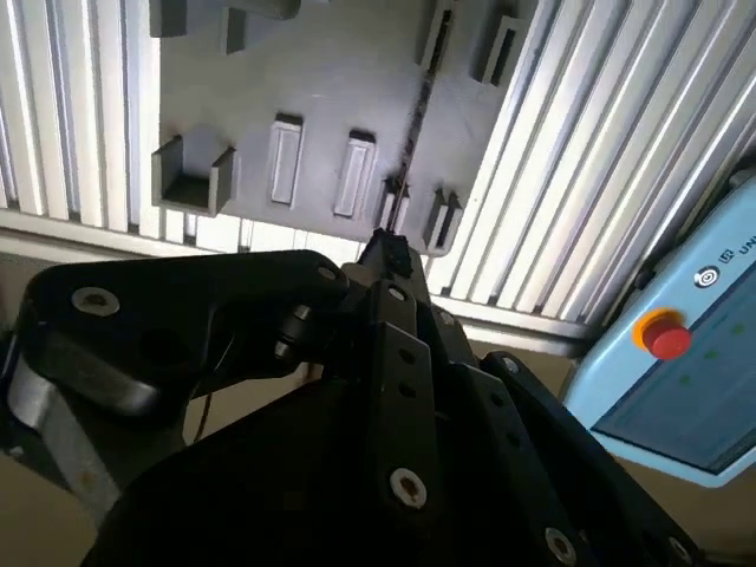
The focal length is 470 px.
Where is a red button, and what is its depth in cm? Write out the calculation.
Position in the image: (667, 339)
Opposite edges: (651, 324), (682, 354)
Size in the image = sqrt((682 - 651)^2 + (354 - 324)^2) = 43 px
True size: about 3.0 cm
Depth = focal length * true size / size in the image = 470 * 3.0 / 43 = 32.8 cm
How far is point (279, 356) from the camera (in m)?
0.104
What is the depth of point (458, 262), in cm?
35.9
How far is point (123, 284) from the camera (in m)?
0.077
